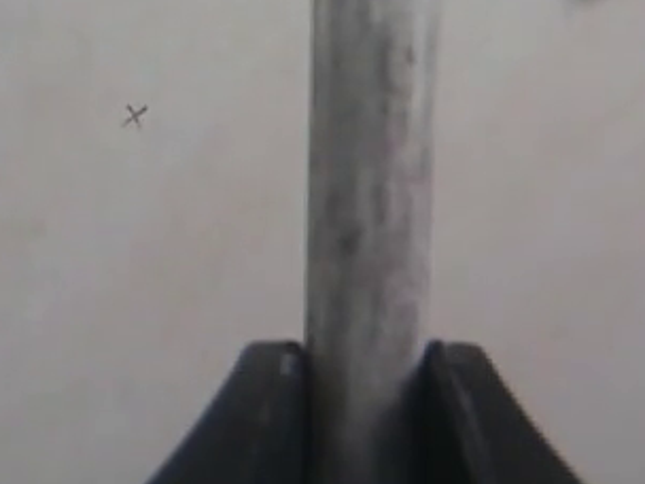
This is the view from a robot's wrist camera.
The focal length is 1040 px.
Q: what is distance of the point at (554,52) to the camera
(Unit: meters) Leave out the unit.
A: 0.348
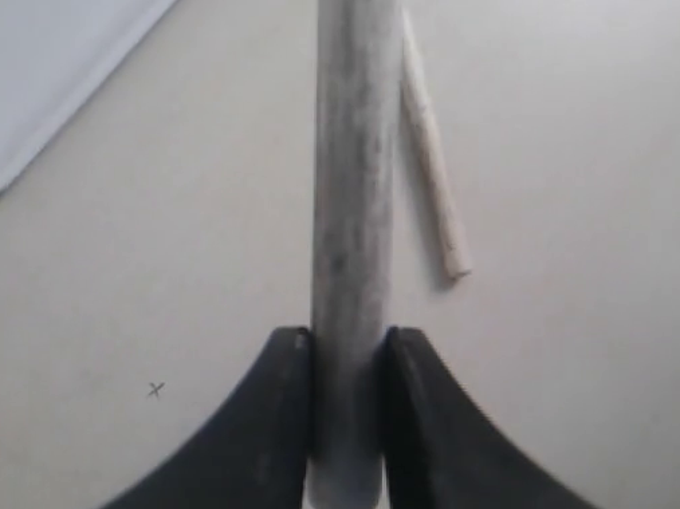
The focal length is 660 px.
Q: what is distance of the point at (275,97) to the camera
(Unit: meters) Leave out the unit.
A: 0.353
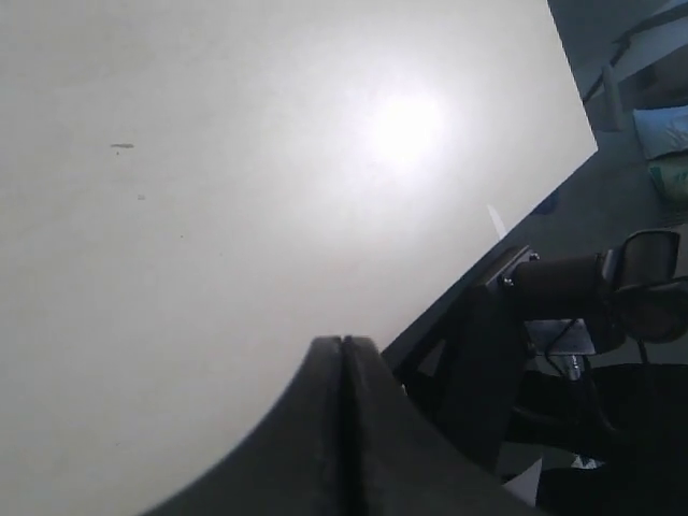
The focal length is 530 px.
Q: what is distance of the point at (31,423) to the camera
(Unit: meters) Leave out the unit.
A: 0.260
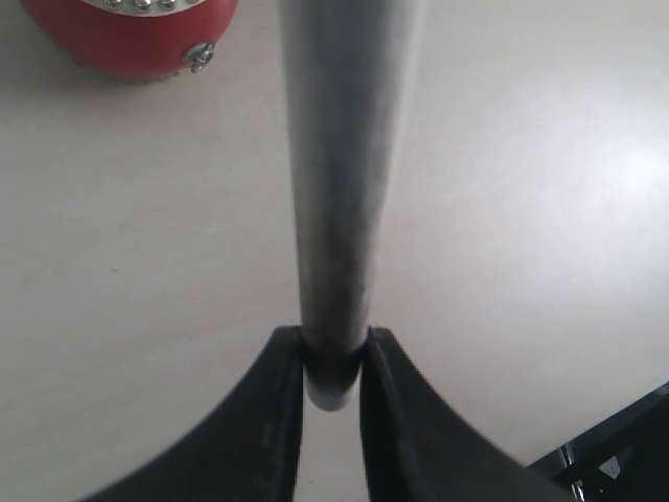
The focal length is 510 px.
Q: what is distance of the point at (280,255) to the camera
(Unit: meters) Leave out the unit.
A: 0.387
